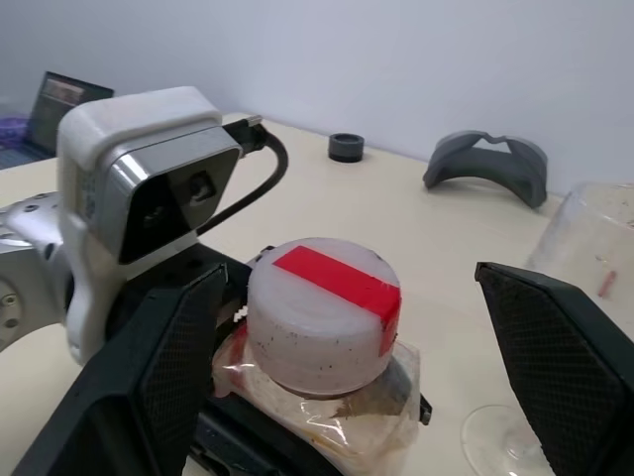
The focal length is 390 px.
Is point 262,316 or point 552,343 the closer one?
point 552,343

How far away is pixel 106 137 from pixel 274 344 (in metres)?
0.070

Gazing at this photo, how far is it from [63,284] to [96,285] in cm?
4.5

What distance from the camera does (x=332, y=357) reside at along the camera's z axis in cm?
9.4

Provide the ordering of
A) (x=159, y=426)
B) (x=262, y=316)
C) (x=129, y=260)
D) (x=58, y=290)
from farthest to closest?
1. (x=58, y=290)
2. (x=129, y=260)
3. (x=262, y=316)
4. (x=159, y=426)

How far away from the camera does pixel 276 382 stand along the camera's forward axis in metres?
0.109

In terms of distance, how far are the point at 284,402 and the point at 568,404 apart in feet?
0.232

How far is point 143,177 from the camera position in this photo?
0.104 m

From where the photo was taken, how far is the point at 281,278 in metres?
0.103

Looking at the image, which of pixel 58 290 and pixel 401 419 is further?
pixel 58 290

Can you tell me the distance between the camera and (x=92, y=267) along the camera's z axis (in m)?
0.133

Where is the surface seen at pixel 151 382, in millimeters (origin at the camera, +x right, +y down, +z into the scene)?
(-25, 23, 61)

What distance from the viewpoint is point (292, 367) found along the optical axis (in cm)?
9.9

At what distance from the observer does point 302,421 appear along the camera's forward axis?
0.109m

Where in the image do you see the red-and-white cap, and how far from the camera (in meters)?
[323,310], 0.093 meters

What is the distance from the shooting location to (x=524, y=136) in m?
0.623

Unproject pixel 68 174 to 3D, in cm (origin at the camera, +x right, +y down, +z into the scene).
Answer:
(-7.1, -1.8, 11.2)

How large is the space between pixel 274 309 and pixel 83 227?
0.072 meters
